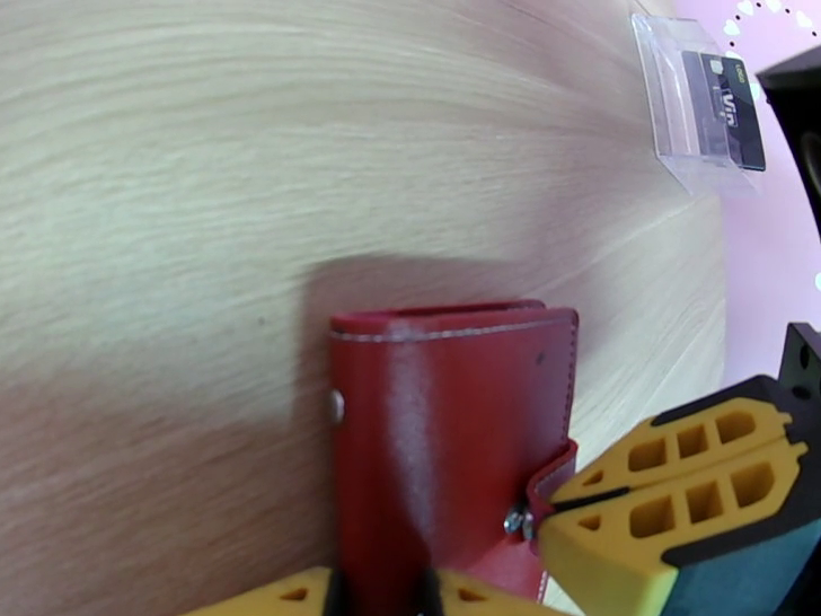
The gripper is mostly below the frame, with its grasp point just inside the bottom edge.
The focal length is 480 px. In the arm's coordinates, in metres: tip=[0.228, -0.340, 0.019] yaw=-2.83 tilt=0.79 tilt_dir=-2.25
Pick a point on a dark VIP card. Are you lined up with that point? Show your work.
Dark VIP card: pixel (718, 81)
Where the gripper would land if it went straight down: (384, 585)
Error right in the picture: about 0.259 m
Error up in the picture: about 0.221 m
Picture right, in the arm's axes = (cos(yaw), sin(yaw)) = (cos(-2.83), sin(-2.83)) = (-0.952, -0.307)
Picture up, in the arm's axes = (-sin(yaw), cos(yaw)) = (0.307, -0.952)
Move = error right * picture right + error up * picture up = 0.259 * (-0.952, -0.307) + 0.221 * (0.307, -0.952) = (-0.179, -0.290) m
Target = tip + move = (0.228, -0.340) + (-0.179, -0.290) = (0.049, -0.630) m
Distance to move = sqrt((-0.179)^2 + (-0.290)^2) = 0.341 m
Lined up (within 0.02 m)? 0.341 >= 0.02, so no
